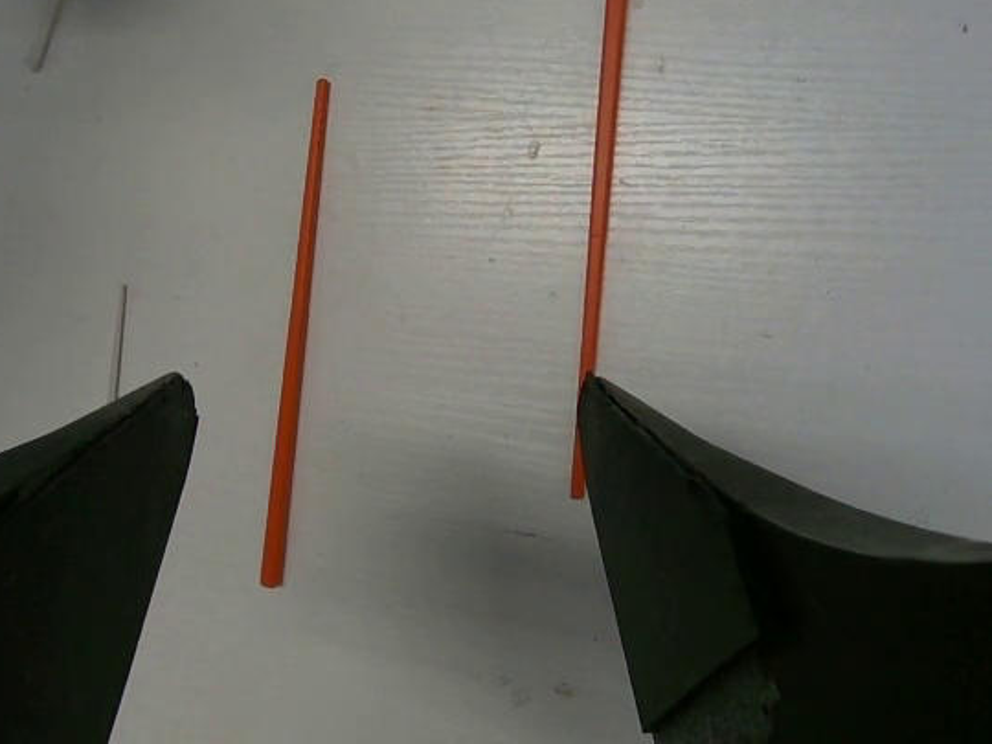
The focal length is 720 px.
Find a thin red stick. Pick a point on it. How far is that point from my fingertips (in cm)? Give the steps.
Where the fingertips would meet: pixel (385, 394), depth ≈ 14.9 cm
Thin red stick: pixel (302, 280), depth ≈ 26.4 cm
Forward = object depth - fingertip depth = 26.4 - 14.9 = 11.5 cm
Right of the fingertips ≈ -3.5 cm
Down from the fingertips ≈ -2.9 cm
Straight-line distance = sqrt(forward^2 + right^2 + down^2) = sqrt(11.5^2 + (-3.5)^2 + (-2.9)^2) = 12.4 cm
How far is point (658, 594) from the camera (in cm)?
10.1
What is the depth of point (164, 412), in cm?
13.2
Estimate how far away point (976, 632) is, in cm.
4.9
